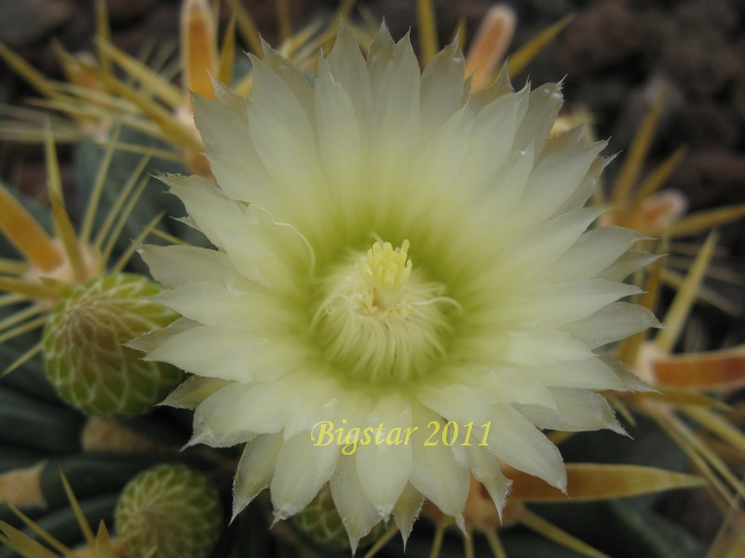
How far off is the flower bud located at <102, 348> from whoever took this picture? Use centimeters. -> I'd estimate 11.1 centimeters.
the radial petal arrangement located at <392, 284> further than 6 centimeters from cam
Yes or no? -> yes
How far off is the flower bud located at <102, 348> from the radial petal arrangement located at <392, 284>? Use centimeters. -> It's about 2.6 centimeters.
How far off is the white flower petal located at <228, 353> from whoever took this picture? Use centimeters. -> 10.0 centimeters, roughly.
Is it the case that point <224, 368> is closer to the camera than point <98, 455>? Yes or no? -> yes
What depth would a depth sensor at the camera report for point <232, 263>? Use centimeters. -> Roughly 10.4 centimeters.
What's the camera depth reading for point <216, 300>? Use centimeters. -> Around 10.1 centimeters.
